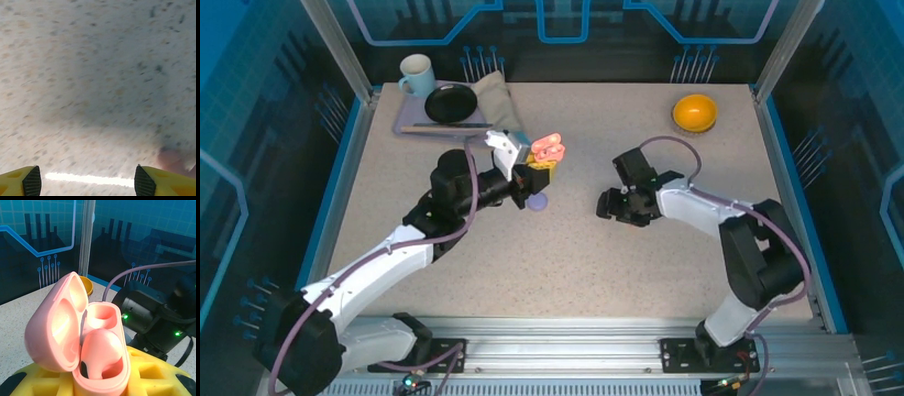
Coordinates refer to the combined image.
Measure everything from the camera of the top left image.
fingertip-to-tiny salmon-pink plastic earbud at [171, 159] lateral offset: right: 0.052 meters
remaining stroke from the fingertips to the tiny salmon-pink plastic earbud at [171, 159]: 0.015 meters
